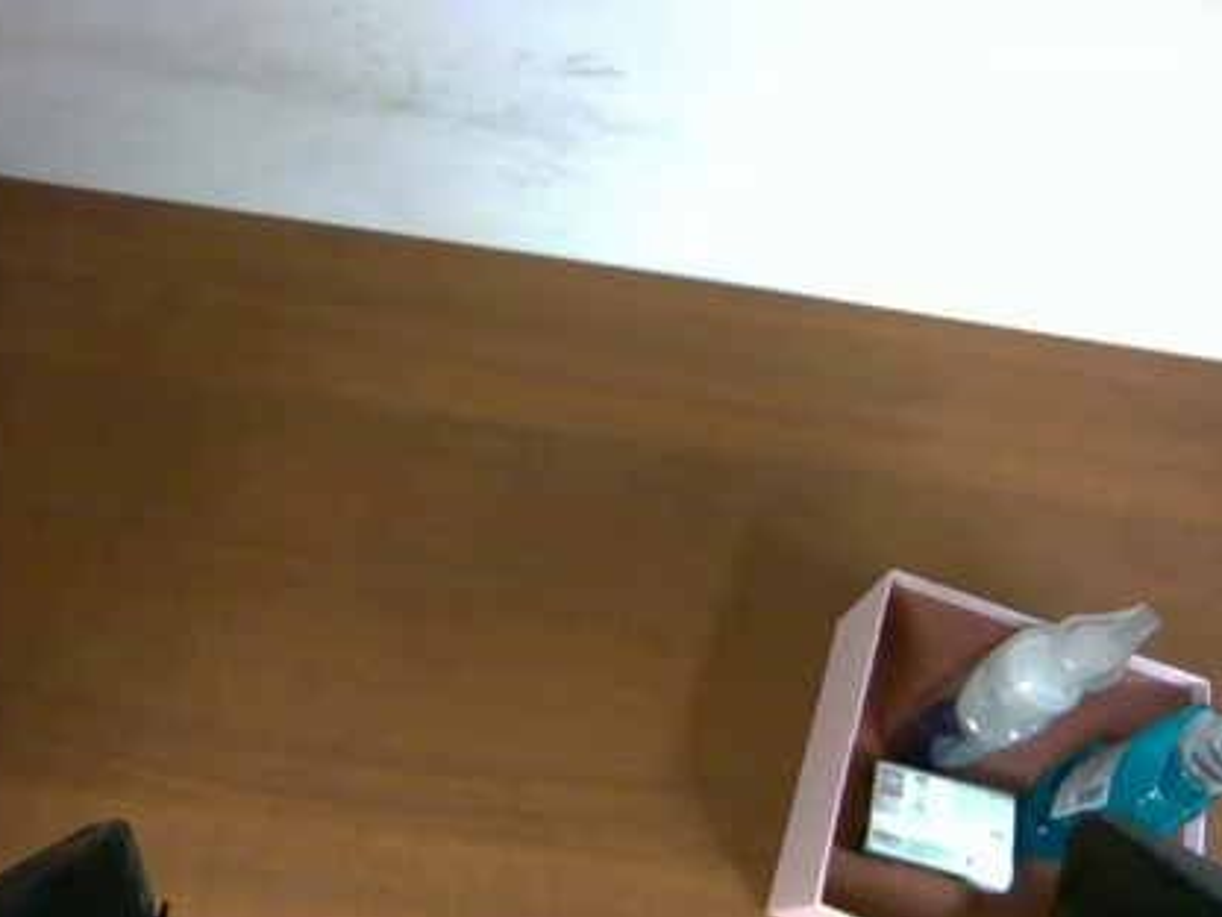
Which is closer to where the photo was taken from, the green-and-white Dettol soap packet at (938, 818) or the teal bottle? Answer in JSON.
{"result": "teal bottle"}
